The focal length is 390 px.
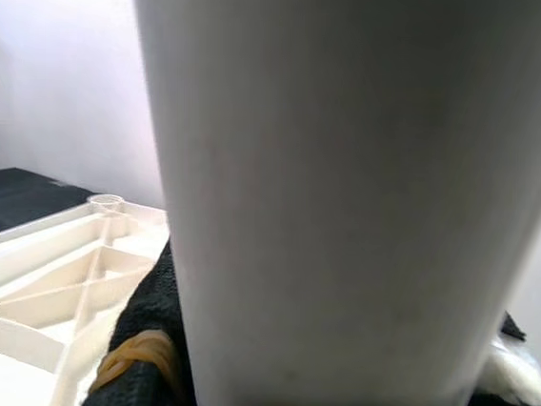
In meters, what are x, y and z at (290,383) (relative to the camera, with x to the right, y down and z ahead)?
(0.003, 0.030, 0.065)

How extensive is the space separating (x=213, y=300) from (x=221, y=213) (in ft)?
0.055

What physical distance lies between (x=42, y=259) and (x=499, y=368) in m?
0.517

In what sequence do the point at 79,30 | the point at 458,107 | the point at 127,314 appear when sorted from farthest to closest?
the point at 79,30
the point at 127,314
the point at 458,107

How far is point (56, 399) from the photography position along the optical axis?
11.23 inches

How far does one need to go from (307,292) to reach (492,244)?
0.027 m

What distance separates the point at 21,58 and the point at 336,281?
0.972 metres

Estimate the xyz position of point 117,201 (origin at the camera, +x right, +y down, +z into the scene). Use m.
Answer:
(-0.265, -0.003, 0.657)

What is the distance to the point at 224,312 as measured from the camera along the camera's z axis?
63 mm

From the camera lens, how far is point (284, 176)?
0.050 metres

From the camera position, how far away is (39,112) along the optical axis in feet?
2.624

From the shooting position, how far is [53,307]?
1.254ft

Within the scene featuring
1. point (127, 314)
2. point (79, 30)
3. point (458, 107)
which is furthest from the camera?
point (79, 30)

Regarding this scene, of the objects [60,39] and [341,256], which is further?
[60,39]

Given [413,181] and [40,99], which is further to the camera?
[40,99]

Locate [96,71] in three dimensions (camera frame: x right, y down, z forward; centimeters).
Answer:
(-34.0, -25.6, 73.0)

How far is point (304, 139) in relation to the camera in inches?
1.91

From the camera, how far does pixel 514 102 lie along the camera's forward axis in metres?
0.048

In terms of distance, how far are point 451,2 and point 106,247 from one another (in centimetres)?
51.1

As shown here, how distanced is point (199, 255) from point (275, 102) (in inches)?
1.09

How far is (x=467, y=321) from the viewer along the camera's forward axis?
0.060 metres

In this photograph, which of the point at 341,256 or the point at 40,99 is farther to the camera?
the point at 40,99

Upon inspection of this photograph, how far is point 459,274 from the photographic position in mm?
55
